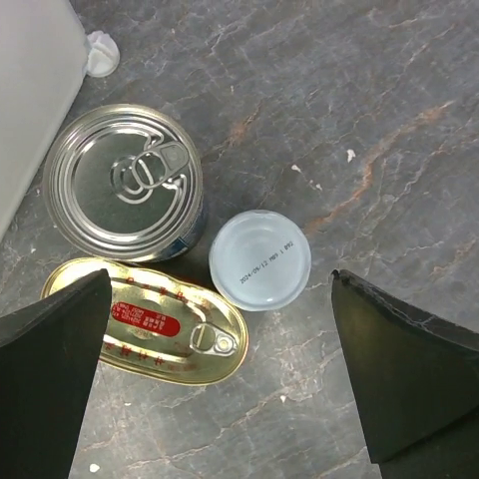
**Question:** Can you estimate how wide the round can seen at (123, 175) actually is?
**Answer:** 8.5 cm

